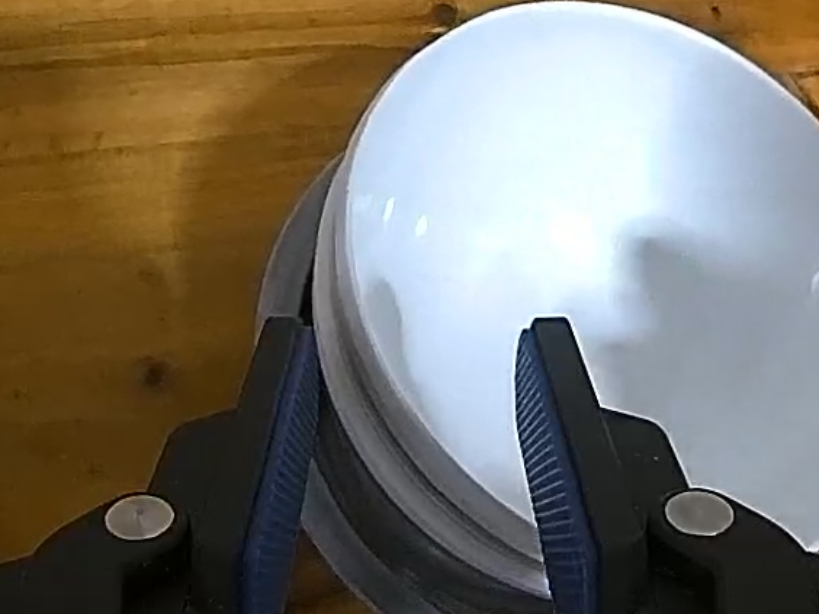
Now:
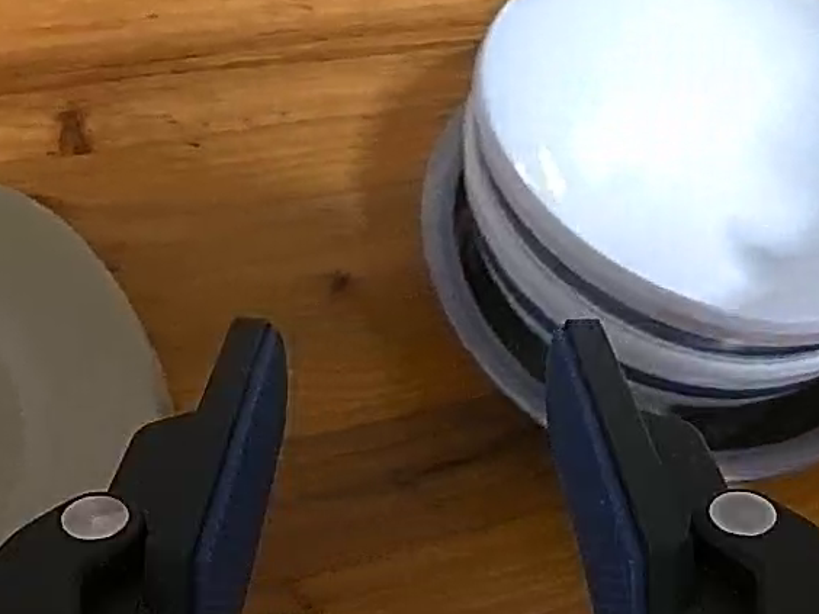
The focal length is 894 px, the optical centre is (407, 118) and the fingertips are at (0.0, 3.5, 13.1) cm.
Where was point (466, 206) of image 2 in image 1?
[310, 302]
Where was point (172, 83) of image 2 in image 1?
out of view
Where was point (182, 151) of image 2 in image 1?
out of view
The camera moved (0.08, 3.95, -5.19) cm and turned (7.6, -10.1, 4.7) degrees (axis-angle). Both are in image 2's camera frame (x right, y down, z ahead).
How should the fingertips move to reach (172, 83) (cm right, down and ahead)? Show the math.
Same point in image 1: out of view, so can't triangulate
Depth ~ 27.6 cm
Right of the camera = (x - centre x) * depth / focal length = (172 - 407) * 27.6 / 894 = -7.3 cm
Down from the camera = (y - centre y) * depth / focal length = (83 - 118) * 27.6 / 894 = -1.1 cm
From the fingertips = (right, down, depth) - fingertips = (-7.3, -1.1, 27.6) - (0.0, 3.5, 13.1) = (-7.3, -4.6, 14.5) cm
Between the fingers? no
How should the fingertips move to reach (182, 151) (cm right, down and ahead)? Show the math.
Same point in image 1: out of view, so can't triangulate
Depth ~ 25.8 cm
Right of the camera = (x - centre x) * depth / focal length = (182 - 407) * 25.8 / 894 = -6.5 cm
Down from the camera = (y - centre y) * depth / focal length = (151 - 118) * 25.8 / 894 = 1.0 cm
From the fingertips = (right, down, depth) - fingertips = (-6.5, 1.0, 25.8) - (0.0, 3.5, 13.1) = (-6.5, -2.5, 12.7) cm
Between the fingers? no
